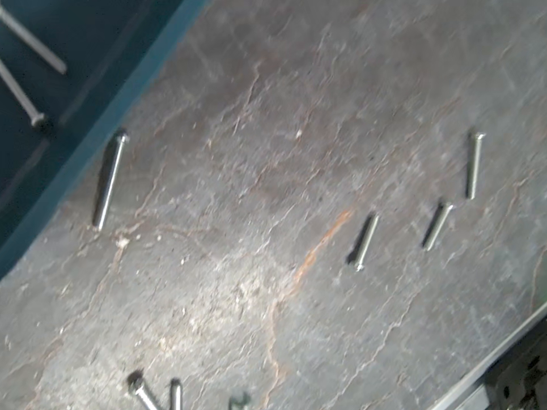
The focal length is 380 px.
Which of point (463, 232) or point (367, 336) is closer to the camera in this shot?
point (367, 336)

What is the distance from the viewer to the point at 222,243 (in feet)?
0.652

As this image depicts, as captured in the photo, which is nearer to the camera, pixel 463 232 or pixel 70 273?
pixel 70 273

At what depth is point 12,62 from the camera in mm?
147

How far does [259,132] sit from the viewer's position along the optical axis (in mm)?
204

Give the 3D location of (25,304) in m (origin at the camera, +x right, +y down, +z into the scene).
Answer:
(-0.111, 0.042, 0.157)

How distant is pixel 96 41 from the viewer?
0.161m

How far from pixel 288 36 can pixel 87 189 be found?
127mm

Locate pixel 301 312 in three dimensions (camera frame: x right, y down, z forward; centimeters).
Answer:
(1.5, 6.1, 22.6)

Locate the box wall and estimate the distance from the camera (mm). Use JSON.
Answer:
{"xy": [81, 145], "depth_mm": 106}

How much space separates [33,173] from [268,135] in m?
0.115

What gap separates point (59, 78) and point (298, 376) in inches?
7.72

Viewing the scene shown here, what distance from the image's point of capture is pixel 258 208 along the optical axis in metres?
0.207

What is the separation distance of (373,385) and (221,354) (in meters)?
0.116

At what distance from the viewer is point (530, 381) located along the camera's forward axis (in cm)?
32.2

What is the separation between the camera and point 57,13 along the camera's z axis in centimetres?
15.3

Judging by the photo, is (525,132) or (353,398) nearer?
(353,398)

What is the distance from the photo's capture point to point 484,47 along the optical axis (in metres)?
0.278
